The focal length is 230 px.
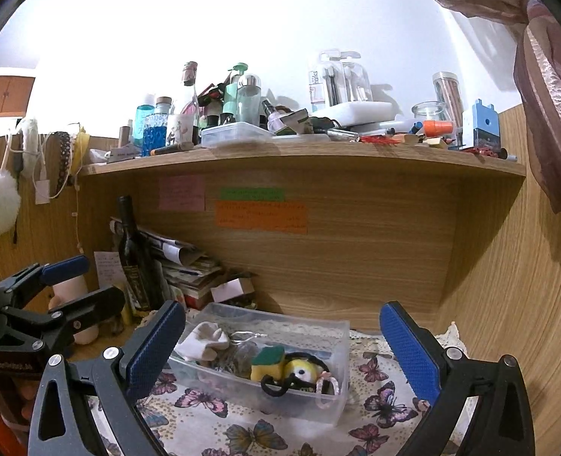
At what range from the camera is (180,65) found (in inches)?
19.58

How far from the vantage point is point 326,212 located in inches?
17.97

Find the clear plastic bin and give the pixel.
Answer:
(326,400)

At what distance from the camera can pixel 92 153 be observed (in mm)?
351

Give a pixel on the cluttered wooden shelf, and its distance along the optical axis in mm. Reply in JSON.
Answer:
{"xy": [299, 155], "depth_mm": 238}

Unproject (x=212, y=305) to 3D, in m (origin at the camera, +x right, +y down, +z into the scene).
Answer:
(-0.129, 0.146, 0.412)

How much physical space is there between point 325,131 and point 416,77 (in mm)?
351

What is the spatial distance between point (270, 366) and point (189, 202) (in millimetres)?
417

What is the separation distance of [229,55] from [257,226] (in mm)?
446

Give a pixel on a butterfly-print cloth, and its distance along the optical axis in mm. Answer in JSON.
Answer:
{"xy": [250, 438], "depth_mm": 201}

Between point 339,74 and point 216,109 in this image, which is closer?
point 339,74

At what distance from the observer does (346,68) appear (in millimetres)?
351

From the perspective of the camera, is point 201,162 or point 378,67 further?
point 378,67

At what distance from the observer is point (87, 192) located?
1.279ft

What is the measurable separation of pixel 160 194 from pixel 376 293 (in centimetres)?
57.8

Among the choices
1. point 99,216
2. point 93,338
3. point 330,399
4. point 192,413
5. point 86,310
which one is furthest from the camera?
point 99,216

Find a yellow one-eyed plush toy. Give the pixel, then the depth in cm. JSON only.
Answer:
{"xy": [301, 370], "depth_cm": 27.9}

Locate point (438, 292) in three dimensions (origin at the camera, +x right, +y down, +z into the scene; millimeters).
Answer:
(347, 137, 412)

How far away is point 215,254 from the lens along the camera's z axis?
540 mm

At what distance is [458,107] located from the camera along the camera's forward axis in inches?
11.22

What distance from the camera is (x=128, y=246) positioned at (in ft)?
1.238
